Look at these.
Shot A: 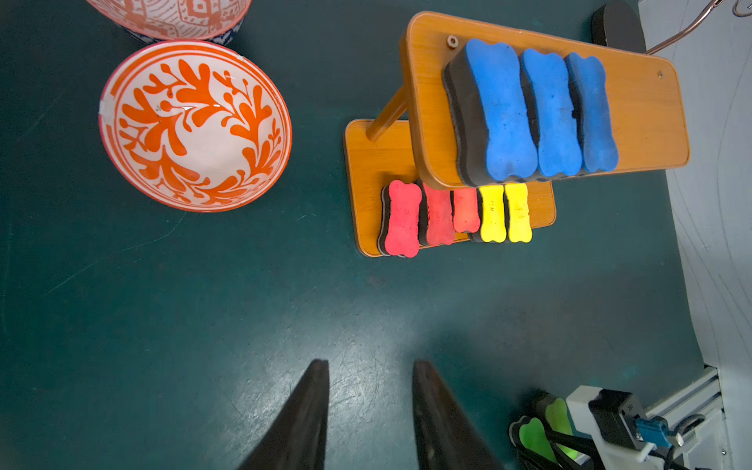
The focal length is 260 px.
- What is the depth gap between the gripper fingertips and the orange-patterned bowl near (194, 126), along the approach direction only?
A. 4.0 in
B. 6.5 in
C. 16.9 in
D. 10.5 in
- B. 6.5 in
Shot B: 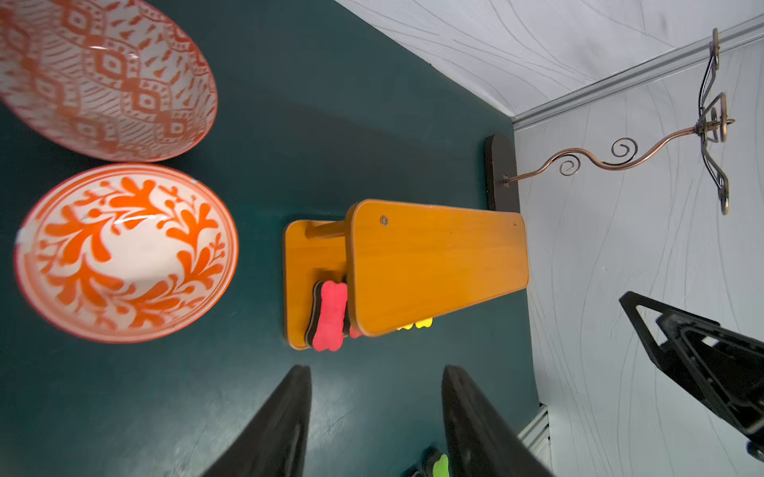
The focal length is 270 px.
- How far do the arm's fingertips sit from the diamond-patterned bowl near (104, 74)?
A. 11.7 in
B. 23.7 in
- A. 11.7 in
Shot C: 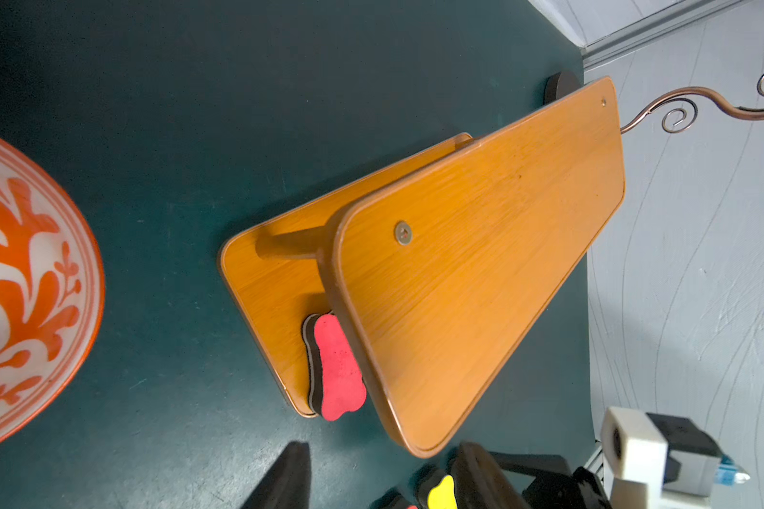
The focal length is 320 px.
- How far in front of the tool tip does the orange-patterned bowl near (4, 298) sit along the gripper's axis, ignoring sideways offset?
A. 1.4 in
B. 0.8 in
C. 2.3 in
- C. 2.3 in
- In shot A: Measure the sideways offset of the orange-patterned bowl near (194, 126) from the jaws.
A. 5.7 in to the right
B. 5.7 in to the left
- B. 5.7 in to the left
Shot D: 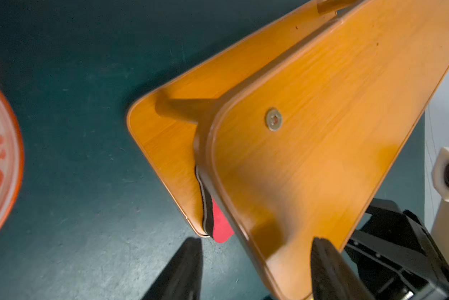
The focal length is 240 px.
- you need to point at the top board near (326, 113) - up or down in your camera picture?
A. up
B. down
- A. up
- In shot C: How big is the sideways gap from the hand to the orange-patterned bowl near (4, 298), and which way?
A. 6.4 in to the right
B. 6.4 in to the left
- B. 6.4 in to the left
